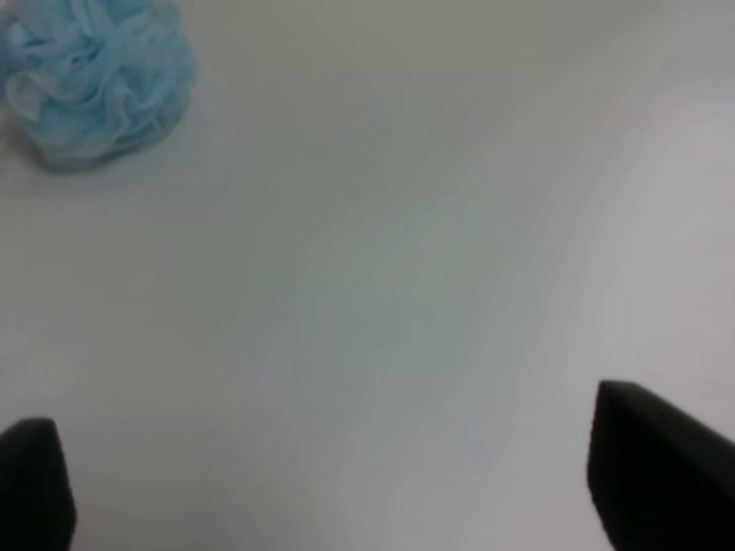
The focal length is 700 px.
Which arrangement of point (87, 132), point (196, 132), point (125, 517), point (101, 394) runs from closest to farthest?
point (125, 517) → point (101, 394) → point (87, 132) → point (196, 132)

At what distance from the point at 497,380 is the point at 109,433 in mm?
219

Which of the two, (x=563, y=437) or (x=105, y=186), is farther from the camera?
(x=105, y=186)

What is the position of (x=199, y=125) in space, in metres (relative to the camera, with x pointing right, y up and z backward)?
(-0.129, 0.122, -0.524)

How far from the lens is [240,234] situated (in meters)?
0.467

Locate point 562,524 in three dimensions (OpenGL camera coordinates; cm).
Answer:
(9.5, -11.9, -36.0)

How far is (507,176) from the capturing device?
490mm

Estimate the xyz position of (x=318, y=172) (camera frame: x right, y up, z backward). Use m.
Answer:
(-0.039, 0.083, -0.496)

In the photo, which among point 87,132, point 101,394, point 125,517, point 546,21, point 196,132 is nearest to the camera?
point 125,517

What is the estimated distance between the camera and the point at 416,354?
415 millimetres

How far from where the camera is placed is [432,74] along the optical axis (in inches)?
21.63

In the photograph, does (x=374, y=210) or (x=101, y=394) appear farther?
(x=374, y=210)

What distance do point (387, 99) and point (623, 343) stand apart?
25.3cm

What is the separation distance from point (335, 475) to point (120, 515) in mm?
113

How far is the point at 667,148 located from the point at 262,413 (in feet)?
1.100

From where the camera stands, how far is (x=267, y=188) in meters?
0.489

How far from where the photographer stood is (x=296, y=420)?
39.4 centimetres

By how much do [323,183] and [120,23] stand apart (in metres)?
0.159

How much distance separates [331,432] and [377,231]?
14.3 cm

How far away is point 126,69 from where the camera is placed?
0.447m

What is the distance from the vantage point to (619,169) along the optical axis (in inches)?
19.33

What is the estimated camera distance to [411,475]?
37.5 centimetres

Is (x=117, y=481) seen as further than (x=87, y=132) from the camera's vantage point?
No
